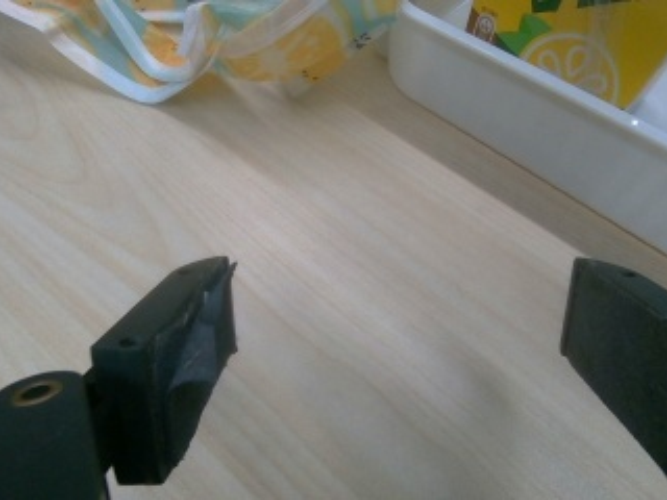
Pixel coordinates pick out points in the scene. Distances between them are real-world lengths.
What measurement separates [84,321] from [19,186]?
0.060 metres

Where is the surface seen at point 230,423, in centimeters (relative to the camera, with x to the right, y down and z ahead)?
(-2.7, 4.6, 12.1)

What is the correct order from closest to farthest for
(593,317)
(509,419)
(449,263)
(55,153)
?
(593,317) < (509,419) < (449,263) < (55,153)

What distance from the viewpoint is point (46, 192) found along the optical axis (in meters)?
0.158

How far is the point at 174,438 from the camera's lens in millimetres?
69

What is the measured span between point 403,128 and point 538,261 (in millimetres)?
70

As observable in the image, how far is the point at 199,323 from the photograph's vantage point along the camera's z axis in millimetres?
78

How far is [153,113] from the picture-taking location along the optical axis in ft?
0.577

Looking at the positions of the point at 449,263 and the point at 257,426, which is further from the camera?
the point at 449,263

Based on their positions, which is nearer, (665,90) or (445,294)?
(445,294)

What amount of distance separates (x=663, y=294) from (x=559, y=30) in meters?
0.105

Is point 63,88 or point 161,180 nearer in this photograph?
point 161,180

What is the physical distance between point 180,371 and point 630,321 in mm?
74

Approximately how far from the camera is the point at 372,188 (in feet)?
0.516

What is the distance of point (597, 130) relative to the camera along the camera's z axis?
0.123m

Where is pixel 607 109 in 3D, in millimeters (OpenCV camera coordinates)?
(74, -38, 119)

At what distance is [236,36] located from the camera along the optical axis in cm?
13.8

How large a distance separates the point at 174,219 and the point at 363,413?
87 millimetres

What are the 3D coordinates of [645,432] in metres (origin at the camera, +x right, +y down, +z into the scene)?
(0.051, 0.030, 0.071)

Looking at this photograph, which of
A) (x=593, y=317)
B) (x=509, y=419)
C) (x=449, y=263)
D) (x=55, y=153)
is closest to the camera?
(x=593, y=317)

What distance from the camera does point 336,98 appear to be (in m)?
0.179

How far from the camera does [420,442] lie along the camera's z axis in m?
0.118

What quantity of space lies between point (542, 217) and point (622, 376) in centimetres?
8.4
